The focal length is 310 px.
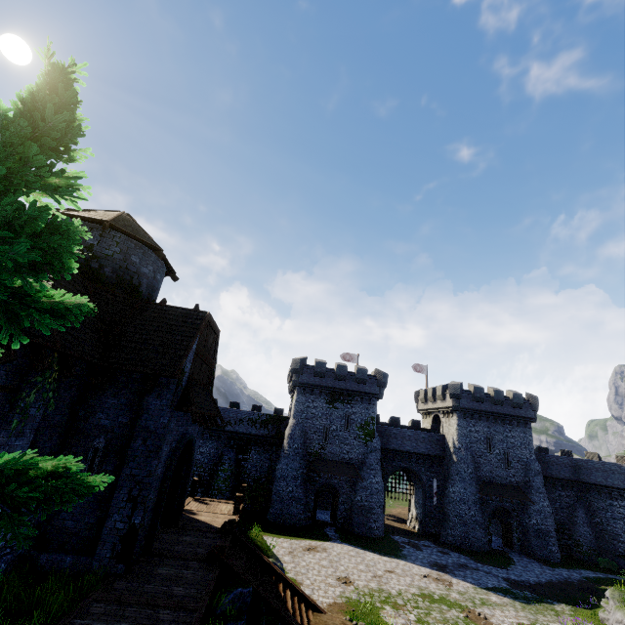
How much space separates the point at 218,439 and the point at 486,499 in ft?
103

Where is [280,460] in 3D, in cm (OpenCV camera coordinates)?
(-348, 1624, 3431)

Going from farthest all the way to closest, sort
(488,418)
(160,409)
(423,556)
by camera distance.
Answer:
(488,418) → (423,556) → (160,409)

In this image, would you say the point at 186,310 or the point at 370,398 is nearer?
the point at 186,310

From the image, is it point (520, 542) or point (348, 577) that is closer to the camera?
point (348, 577)

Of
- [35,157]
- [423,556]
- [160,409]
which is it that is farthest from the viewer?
[423,556]

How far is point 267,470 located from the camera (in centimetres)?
3647

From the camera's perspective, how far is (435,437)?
130 ft

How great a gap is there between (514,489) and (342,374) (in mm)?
23375

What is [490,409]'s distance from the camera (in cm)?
3847

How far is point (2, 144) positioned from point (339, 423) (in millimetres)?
36539

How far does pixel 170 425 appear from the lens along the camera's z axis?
1118 centimetres

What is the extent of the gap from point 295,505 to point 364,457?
897 centimetres

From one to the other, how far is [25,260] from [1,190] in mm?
1200

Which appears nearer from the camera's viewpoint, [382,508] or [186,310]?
[186,310]

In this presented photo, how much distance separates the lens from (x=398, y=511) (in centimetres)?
4909

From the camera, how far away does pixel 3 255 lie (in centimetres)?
313

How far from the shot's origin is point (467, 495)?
113 feet

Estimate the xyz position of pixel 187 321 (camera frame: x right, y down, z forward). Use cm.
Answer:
(-533, 40, 1337)

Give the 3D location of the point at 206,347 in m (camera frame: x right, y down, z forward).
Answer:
(-5.03, 1.65, 14.84)

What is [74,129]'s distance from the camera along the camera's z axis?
4336mm

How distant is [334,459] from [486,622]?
18.7m

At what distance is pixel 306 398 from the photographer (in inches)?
1444
